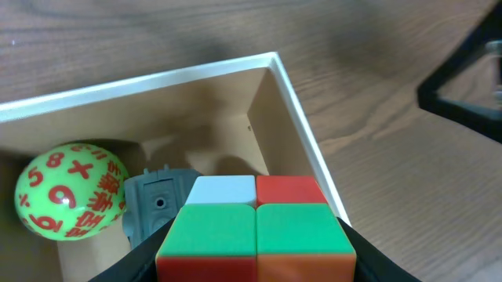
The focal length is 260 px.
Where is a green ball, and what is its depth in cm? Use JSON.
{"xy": [70, 200], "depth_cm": 14.7}
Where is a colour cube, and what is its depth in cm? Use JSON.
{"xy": [279, 243], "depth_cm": 6.6}
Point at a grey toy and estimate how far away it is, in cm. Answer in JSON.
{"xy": [158, 190], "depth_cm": 15.6}
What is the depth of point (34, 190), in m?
0.14
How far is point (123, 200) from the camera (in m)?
0.17
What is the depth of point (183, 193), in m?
0.16
